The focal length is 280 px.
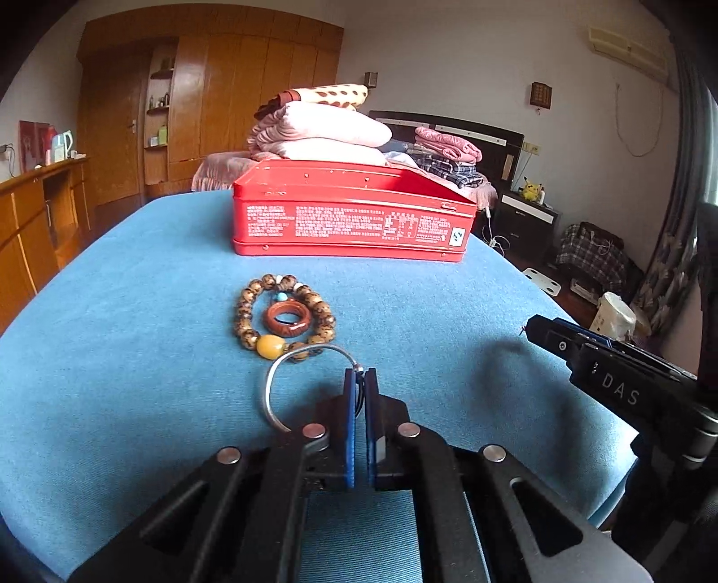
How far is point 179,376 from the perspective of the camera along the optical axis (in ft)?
0.400

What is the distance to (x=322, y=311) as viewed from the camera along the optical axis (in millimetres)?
173

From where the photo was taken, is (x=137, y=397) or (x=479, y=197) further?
(x=479, y=197)

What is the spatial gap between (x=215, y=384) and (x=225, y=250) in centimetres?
16.5

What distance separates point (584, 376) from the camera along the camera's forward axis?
0.084 m

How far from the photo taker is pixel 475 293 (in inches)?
9.30

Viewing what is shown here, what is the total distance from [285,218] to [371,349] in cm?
14.3

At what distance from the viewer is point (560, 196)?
1775 millimetres

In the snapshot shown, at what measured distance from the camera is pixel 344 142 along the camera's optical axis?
120.1 cm

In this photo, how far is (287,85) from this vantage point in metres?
2.702

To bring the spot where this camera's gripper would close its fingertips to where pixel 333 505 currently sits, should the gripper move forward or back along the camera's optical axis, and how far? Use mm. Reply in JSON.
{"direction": "back", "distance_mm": 45}

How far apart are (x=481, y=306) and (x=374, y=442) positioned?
183 mm

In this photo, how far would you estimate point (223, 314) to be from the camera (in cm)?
16.9

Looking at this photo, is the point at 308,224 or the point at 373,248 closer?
the point at 308,224

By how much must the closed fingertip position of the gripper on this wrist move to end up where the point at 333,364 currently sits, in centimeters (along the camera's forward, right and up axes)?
(1.8, -1.4, 0.3)

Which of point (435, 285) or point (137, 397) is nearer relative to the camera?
point (137, 397)

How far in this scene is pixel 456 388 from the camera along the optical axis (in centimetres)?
14.3

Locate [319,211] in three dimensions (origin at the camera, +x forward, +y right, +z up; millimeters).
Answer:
(233, -35, 83)

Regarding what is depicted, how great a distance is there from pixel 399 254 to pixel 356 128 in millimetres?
1231

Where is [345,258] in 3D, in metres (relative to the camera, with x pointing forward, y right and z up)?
(0.255, -0.013, 0.044)

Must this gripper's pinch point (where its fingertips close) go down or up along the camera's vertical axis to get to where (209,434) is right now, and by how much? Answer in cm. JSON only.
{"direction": "down", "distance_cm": 2.2}

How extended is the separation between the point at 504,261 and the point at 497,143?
96.08 inches

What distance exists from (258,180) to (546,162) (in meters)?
2.515

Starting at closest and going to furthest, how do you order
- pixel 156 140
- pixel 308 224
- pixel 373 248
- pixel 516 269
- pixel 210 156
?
pixel 308 224 < pixel 373 248 < pixel 516 269 < pixel 210 156 < pixel 156 140

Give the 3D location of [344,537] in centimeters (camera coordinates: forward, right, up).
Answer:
(7.5, -0.5, -8.5)

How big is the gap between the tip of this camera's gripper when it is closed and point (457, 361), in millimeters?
69

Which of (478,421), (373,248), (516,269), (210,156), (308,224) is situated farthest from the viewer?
(210,156)
